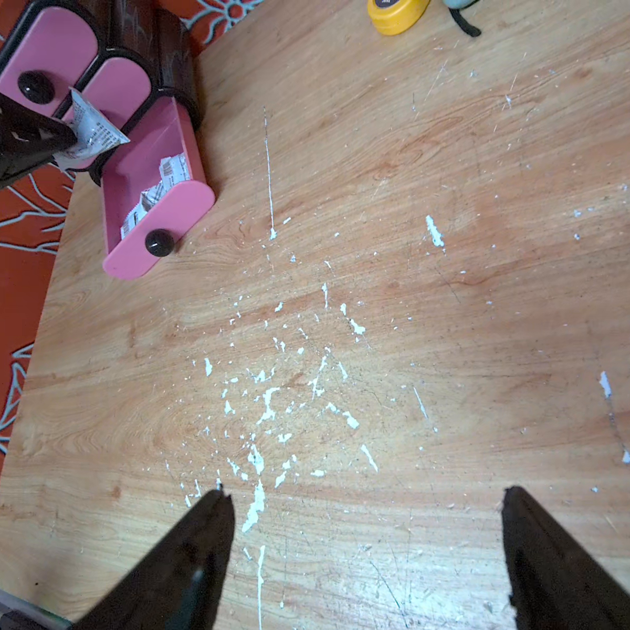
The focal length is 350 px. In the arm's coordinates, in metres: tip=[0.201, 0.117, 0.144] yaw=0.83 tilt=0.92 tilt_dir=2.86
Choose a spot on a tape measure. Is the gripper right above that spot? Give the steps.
Tape measure: at (397, 20)
Spot straight below the gripper: (482, 472)
Gap right in the image ≈ -0.038 m
Gap up in the image ≈ 0.357 m
Image right, in the arm's axes = (cos(yaw), sin(yaw)) = (cos(0.83), sin(0.83)) = (0.675, 0.738)
Image up, in the arm's axes = (-sin(yaw), cos(yaw)) = (-0.738, 0.675)
Move = gap right × image right + gap up × image up = -0.038 × (0.675, 0.738) + 0.357 × (-0.738, 0.675) = (-0.289, 0.213) m
Goal = tip + move = (0.201, 0.117) + (-0.289, 0.213) = (-0.088, 0.330) m
Length of the move = √((-0.289)² + 0.213²) = 0.359 m
Lined up (within 0.02 m)? 0.359 ≥ 0.02, so no
